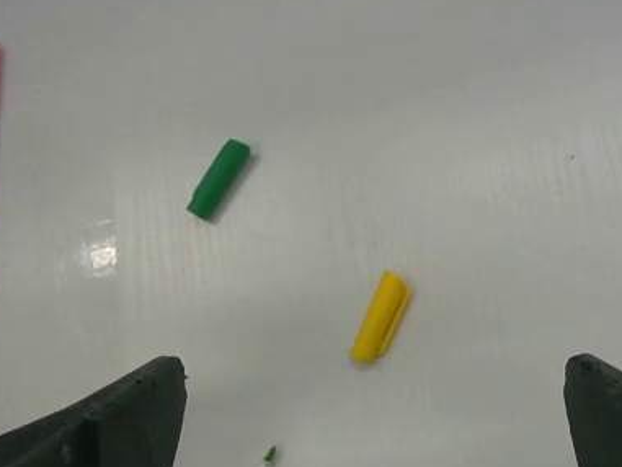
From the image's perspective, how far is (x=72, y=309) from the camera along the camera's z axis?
33.4 cm

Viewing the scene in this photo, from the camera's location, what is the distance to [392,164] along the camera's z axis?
0.304m

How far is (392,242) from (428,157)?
0.142 ft

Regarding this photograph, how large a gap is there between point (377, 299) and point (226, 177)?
0.097 metres

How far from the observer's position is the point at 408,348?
0.920ft

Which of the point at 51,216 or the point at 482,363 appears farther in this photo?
the point at 51,216

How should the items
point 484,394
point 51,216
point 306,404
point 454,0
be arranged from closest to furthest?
point 484,394
point 306,404
point 454,0
point 51,216

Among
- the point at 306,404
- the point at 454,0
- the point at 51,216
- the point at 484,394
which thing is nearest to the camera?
the point at 484,394

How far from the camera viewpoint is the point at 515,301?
0.892 ft

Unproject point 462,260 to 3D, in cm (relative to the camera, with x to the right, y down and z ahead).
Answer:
(6.8, 1.2, 28.3)

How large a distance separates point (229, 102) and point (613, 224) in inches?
7.67

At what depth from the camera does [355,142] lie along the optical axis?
1.025ft

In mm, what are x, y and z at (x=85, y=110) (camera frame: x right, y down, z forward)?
(-118, -64, 362)

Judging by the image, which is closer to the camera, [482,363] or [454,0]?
[482,363]

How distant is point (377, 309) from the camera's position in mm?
280

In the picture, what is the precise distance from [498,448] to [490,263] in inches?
3.16

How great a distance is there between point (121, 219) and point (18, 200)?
0.064m

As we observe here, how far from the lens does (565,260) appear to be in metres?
0.270

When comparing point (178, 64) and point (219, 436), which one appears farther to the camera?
point (178, 64)

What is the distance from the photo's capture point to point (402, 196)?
0.299m

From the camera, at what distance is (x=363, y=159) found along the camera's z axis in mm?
309

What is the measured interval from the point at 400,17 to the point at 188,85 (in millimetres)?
113

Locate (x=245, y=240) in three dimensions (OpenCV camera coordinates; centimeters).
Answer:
(-3.1, 0.4, 31.6)
